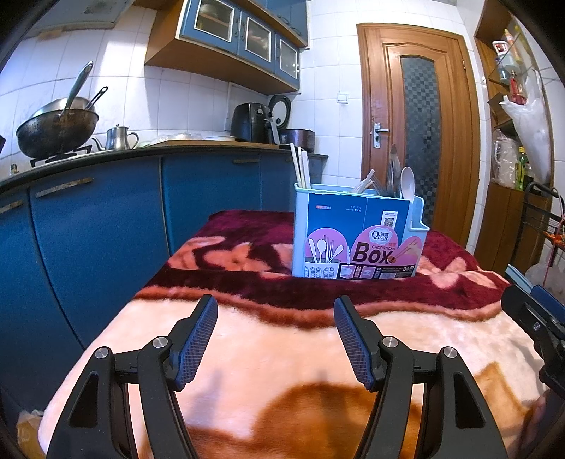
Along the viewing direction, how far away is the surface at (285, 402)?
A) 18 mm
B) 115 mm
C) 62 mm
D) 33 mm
B)
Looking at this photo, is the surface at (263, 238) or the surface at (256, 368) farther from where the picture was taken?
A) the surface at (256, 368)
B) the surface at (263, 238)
B)
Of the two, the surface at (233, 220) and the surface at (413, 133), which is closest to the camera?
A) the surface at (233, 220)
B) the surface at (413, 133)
A)
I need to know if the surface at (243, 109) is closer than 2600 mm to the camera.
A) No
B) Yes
B)
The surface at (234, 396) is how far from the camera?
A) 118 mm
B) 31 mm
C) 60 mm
A)
